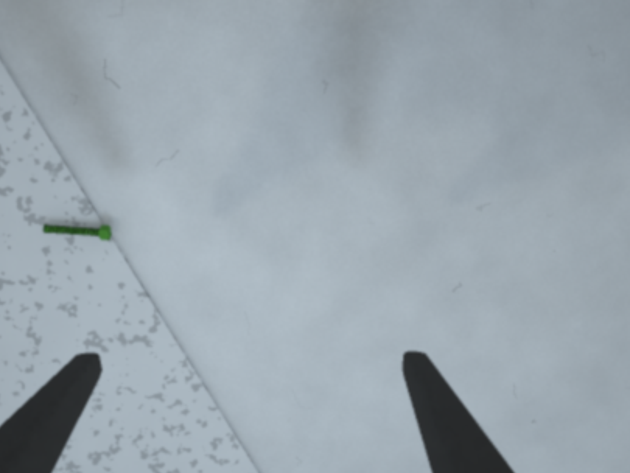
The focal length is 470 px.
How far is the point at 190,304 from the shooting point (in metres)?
0.167

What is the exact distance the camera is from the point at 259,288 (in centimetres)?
16.9

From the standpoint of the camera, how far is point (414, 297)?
17.6 cm

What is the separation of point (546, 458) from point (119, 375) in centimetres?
17.7

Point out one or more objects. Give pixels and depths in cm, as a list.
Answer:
- bolt (100, 232): 15.2 cm

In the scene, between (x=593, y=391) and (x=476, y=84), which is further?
(x=593, y=391)

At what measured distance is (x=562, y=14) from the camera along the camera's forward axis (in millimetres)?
157

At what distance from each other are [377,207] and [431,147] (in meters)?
0.027

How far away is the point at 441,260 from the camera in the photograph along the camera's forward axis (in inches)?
6.82

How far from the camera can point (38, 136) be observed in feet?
0.483

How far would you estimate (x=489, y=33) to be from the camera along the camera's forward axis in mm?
156

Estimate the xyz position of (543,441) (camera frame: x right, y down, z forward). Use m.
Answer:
(0.094, 0.085, 0.197)

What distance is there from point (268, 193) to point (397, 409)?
10.0 cm

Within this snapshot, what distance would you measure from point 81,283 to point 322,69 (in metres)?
0.109

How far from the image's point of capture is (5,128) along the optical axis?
0.477 ft

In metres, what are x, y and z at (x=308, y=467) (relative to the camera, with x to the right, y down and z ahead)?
(-0.003, 0.094, 0.189)
